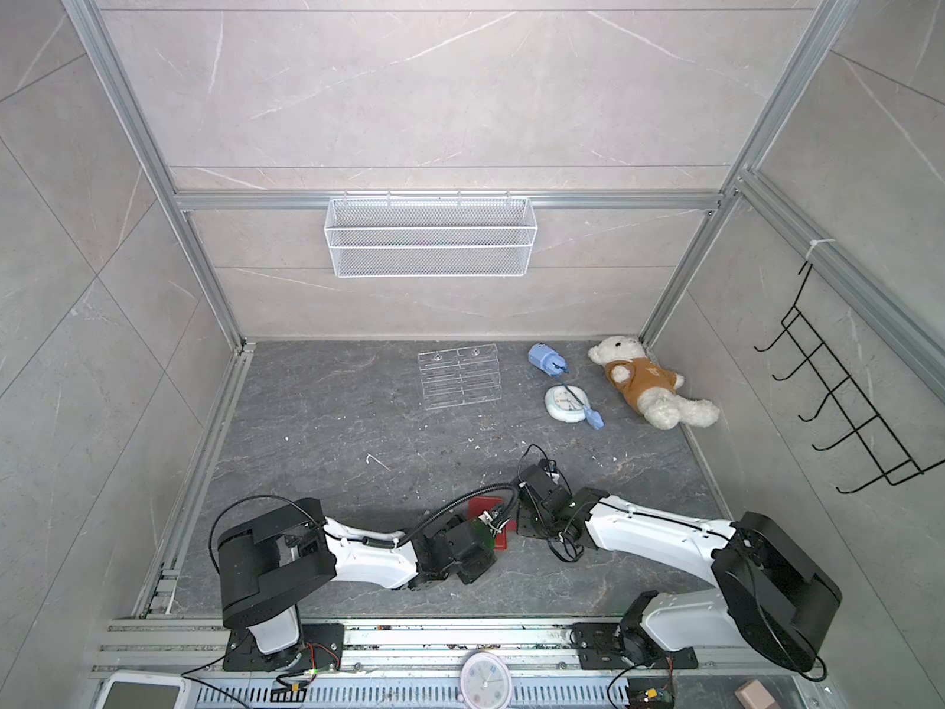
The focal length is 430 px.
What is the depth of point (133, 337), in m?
0.838
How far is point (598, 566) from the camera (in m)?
0.847
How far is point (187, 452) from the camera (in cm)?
103.4
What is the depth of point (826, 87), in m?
0.739
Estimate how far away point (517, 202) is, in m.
0.931
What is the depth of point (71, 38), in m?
0.696
